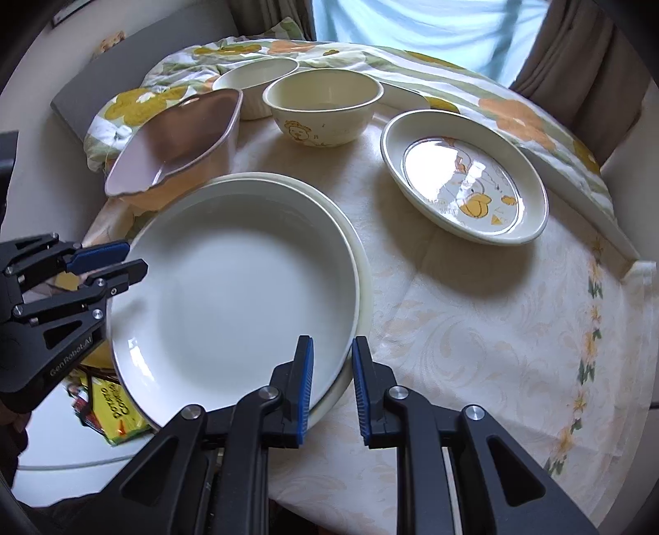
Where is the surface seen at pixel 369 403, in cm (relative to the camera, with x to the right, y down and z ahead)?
(1.3, 4.1, 7.7)

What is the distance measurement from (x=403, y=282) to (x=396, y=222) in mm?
50

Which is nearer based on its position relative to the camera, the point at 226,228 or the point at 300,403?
the point at 300,403

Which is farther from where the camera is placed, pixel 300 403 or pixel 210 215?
pixel 210 215

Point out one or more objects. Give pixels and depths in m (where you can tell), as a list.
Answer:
- yellow snack packet (118, 403)
- pale tablecloth (495, 349): 0.148 m

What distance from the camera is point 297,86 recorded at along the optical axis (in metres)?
0.21

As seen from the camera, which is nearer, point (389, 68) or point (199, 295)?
point (199, 295)

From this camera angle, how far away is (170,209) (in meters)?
0.16

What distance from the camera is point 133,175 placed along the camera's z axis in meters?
0.19

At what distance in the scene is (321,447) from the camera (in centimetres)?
13.1

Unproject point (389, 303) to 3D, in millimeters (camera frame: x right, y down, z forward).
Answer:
(39, 15, 164)

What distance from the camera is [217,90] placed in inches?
7.66

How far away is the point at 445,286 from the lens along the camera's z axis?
16.7cm

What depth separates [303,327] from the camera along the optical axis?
0.506 ft

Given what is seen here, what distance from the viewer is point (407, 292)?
166 mm

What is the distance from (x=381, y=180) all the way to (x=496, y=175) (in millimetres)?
132

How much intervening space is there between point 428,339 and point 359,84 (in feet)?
0.81

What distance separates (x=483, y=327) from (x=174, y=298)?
0.23 meters
